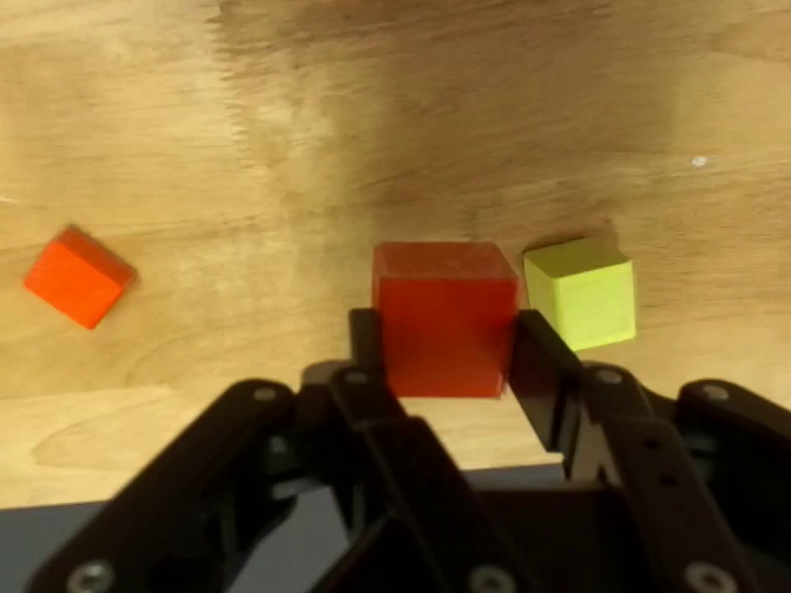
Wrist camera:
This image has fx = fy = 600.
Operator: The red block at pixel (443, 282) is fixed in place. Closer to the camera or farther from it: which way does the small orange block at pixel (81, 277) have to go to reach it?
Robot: closer
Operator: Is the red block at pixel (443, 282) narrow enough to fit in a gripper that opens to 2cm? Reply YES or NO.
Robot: NO
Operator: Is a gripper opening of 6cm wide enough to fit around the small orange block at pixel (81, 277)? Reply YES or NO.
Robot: YES
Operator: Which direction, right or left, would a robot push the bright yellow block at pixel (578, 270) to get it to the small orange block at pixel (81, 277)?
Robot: left
